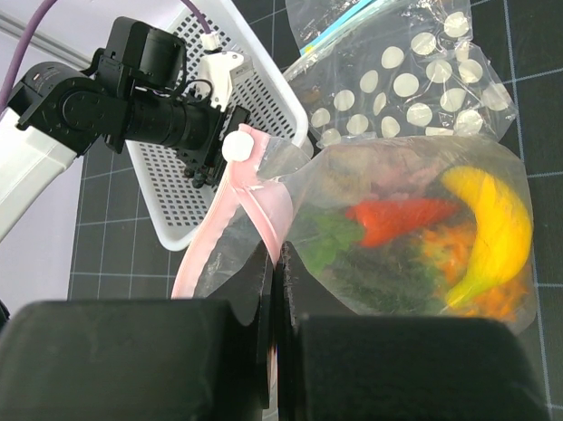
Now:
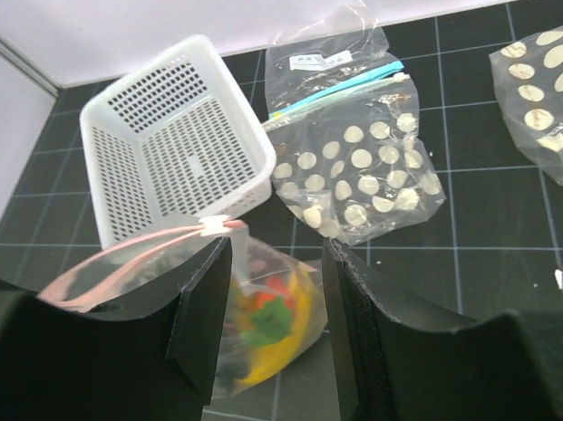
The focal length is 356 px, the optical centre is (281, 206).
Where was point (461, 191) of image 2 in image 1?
[532, 102]
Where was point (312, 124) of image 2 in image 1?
[342, 56]
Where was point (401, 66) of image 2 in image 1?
out of view
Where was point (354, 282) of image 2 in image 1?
on the gripper
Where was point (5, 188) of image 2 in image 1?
[82, 178]
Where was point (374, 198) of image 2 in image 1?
[428, 130]
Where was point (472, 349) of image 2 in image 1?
on the gripper
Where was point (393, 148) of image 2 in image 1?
[443, 62]
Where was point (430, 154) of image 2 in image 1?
[488, 62]
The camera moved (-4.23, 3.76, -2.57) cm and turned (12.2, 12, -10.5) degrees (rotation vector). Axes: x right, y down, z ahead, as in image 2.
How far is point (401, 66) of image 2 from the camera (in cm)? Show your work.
Match in image 1: out of view, so can't triangulate
Depth: about 54.8 cm
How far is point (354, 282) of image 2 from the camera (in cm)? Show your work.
Match in image 1: it moves with the camera, so can't triangulate
Depth: about 9.8 cm
